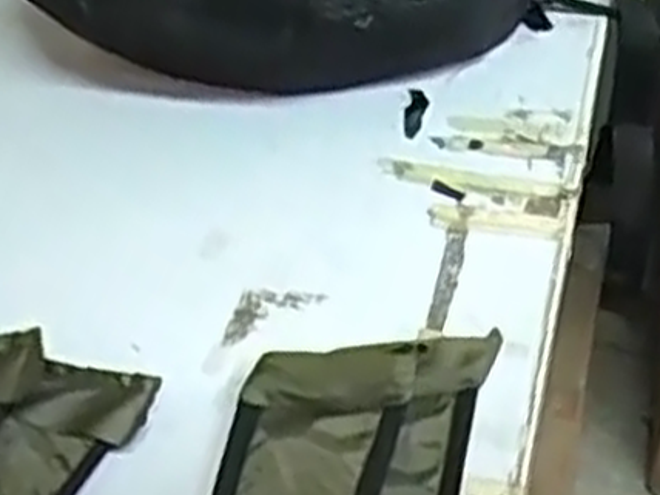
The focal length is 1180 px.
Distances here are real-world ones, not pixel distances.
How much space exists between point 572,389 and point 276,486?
70.1 centimetres

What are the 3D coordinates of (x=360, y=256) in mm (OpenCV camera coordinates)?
(15, 4, 589)

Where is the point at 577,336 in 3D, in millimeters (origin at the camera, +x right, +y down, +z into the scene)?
(246, 89, 1159)

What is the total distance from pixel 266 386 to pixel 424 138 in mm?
167

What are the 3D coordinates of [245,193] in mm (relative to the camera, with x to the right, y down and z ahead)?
(-43, -28, 612)

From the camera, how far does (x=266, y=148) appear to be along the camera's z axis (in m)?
0.630

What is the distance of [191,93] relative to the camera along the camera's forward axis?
0.659 meters

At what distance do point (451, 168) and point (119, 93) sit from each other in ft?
0.648

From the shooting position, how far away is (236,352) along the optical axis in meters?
0.558

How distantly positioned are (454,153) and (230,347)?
0.505 feet

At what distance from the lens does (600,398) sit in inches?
50.86

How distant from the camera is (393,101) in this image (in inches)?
24.90

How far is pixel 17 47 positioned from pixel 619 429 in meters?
0.844

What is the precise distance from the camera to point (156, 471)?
20.66 inches

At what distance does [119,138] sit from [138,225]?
59 millimetres

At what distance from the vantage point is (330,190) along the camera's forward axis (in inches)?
24.01

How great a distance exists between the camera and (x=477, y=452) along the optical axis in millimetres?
513

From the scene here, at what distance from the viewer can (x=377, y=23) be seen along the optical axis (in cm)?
57.1
